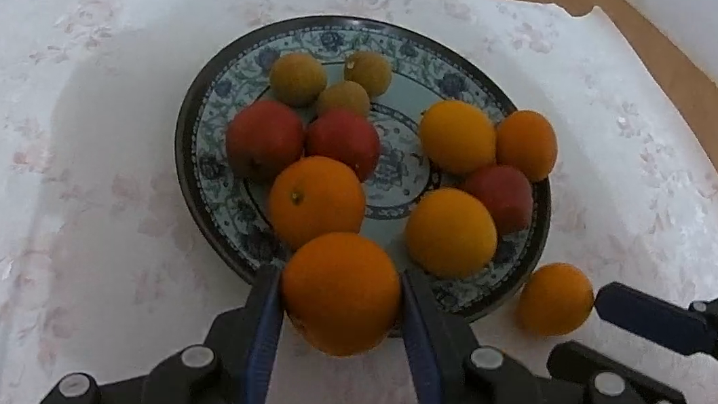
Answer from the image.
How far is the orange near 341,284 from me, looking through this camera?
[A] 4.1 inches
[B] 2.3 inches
A
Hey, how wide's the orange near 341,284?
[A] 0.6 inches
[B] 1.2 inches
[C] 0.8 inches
B
